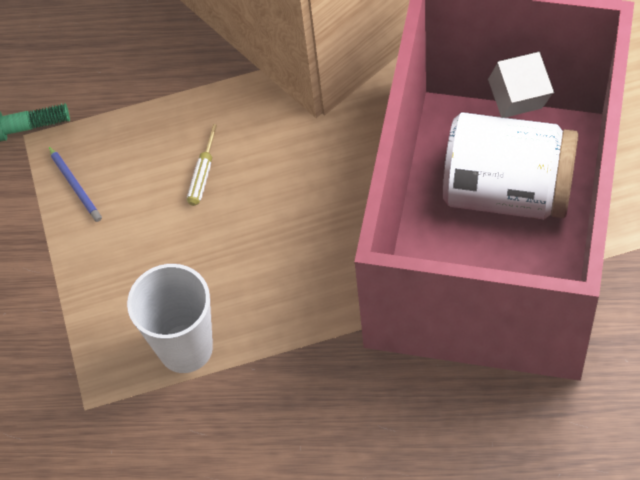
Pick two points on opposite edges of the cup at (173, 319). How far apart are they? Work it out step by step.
True size ≈ 6.9 cm
Edge pixels: (146, 340), (208, 293)
Apparent size = √((208 − 146)² + (340 − 293)²) = 78 px
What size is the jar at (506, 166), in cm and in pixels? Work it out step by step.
True size ≈ 11.6 cm
Edge pixels: (446, 158), (572, 175)
Apparent size = √((572 − 446)² + (175 − 158)²) = 127 px
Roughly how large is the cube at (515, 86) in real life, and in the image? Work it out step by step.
True size ≈ 5.4 cm
Edge pixels: (493, 94), (547, 76)
Apparent size = √((547 − 493)² + (94 − 76)²) = 57 px
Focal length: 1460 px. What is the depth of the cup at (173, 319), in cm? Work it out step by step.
Distance from the camera = focal length × true size ÷ apparent size = 1460 × 6.9 ÷ 78 = 129.2 cm
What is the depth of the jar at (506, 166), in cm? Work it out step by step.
Distance from the camera = focal length × true size ÷ apparent size = 1460 × 11.6 ÷ 127 = 133.4 cm
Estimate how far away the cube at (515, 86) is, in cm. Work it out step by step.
Distance from the camera = focal length × true size ÷ apparent size = 1460 × 5.4 ÷ 57 = 138.3 cm
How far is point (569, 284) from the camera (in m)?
1.178
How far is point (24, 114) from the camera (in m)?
1.474
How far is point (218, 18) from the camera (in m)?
1.507
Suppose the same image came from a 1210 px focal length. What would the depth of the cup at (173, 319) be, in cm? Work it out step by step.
Distance from the camera = focal length × true size ÷ apparent size = 1210 × 6.9 ÷ 78 = 107.0 cm
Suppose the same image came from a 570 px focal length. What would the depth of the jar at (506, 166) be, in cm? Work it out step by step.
Distance from the camera = focal length × true size ÷ apparent size = 570 × 11.6 ÷ 127 = 52.1 cm
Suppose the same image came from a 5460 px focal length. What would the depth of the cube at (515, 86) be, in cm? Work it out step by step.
Distance from the camera = focal length × true size ÷ apparent size = 5460 × 5.4 ÷ 57 = 517.3 cm
